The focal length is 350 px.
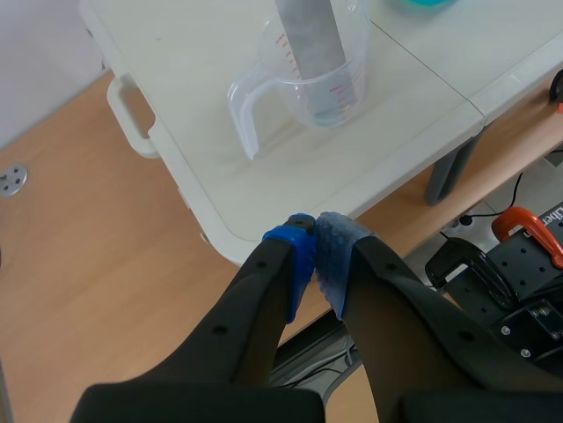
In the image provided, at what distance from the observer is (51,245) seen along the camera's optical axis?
641 mm

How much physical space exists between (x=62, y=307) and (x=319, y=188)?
20.76 inches

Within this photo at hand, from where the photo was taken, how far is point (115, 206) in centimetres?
63.4

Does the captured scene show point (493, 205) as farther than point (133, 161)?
Yes

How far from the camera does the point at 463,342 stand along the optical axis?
0.063m

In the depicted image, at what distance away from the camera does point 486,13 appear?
33.9cm

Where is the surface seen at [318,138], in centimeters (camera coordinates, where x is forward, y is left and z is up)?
(34.1, -3.3, 7.8)

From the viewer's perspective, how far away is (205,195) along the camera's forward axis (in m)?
0.344

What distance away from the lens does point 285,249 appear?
0.099m

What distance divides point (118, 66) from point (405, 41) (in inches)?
13.67

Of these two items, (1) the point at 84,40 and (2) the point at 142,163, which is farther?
(1) the point at 84,40

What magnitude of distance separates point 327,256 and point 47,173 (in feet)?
2.563

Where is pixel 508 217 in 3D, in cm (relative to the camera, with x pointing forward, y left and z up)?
(46.9, -30.7, 0.2)

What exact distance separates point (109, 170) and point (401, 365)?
70.4 cm

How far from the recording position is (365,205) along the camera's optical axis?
1.033 ft

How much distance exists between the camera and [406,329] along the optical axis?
0.074 m

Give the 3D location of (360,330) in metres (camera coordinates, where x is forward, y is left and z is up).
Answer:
(0.099, -0.022, -0.032)

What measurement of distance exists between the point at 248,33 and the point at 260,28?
1.6 cm

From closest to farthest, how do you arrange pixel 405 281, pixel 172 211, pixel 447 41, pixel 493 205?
pixel 405 281
pixel 447 41
pixel 172 211
pixel 493 205

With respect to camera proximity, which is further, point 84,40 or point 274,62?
point 84,40

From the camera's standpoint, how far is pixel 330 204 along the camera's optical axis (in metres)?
0.315

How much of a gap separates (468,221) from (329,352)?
2.036ft

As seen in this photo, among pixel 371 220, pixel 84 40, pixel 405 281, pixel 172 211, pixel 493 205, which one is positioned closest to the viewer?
pixel 405 281
